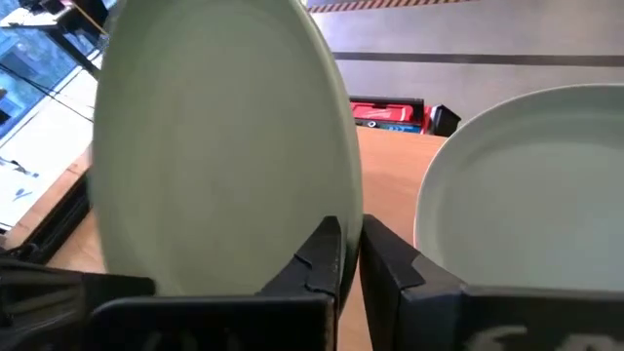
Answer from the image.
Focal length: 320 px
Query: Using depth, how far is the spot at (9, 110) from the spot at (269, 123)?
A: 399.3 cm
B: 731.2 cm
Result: A
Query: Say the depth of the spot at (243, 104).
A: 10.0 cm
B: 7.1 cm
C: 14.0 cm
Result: C
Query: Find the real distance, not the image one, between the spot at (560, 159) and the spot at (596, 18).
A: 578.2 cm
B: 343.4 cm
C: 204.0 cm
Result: C
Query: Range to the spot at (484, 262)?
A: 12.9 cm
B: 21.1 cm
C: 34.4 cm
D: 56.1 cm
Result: B
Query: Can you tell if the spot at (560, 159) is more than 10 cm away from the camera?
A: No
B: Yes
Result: B
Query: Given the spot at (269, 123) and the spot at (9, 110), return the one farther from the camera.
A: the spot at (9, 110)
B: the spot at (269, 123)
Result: A
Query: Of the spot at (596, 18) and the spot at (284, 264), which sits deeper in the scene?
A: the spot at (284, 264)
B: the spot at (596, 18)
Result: B
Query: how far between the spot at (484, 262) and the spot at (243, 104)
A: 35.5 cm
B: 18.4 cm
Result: B
